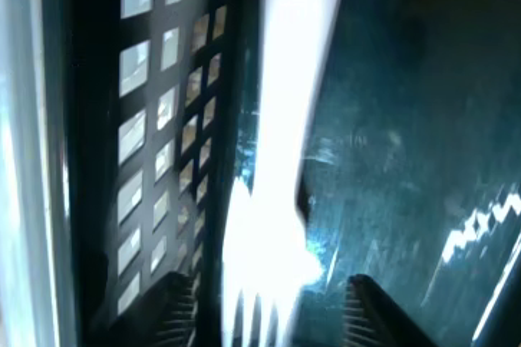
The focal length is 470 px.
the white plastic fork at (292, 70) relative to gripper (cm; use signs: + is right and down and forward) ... 1, -3, 6
